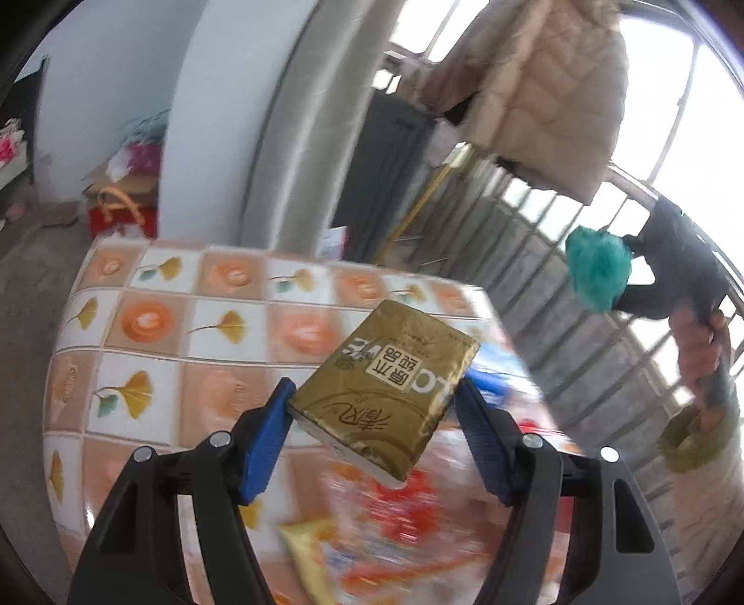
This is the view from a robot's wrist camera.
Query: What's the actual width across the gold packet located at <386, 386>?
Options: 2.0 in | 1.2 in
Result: 2.0 in
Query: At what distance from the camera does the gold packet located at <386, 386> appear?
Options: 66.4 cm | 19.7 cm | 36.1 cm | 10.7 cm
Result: 10.7 cm
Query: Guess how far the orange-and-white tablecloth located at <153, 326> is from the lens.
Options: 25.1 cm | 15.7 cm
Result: 25.1 cm
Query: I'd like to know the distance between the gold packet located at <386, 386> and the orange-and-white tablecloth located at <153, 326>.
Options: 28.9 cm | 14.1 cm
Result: 28.9 cm
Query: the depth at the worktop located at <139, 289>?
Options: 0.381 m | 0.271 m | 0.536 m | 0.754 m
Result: 0.271 m
